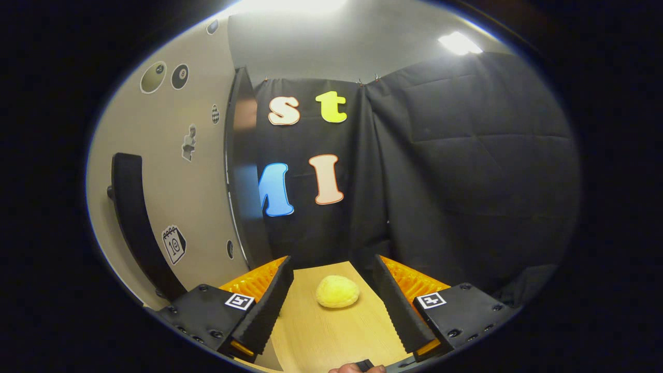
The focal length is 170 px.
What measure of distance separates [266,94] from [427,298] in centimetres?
112.8

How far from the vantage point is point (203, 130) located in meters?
0.210

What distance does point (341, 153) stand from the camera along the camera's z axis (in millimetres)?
982

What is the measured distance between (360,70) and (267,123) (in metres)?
0.900

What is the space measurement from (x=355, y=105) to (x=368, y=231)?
95.6cm

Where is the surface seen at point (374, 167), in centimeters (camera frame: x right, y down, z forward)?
(24.8, -15.8, 95.9)

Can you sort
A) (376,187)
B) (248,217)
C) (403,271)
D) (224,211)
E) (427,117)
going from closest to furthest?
(403,271)
(224,211)
(248,217)
(427,117)
(376,187)

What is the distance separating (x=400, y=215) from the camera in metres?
0.826

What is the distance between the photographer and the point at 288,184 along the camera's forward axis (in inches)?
34.44

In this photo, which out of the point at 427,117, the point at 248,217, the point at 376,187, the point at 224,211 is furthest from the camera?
the point at 376,187

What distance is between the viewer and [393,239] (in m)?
0.867

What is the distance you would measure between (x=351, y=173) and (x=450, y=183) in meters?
0.576

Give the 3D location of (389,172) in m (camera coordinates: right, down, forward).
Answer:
(0.314, -0.111, 0.878)

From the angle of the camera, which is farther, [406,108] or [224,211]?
[406,108]

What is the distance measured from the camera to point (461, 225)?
555mm

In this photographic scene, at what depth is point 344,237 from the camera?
1.007m

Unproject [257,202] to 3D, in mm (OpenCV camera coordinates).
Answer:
(-285, 51, 588)

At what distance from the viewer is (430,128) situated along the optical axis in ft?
2.119

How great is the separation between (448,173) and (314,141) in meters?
0.738

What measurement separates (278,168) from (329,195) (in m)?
0.336

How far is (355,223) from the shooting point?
3.203 ft

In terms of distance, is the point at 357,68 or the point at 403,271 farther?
the point at 357,68

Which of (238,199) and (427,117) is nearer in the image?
(238,199)
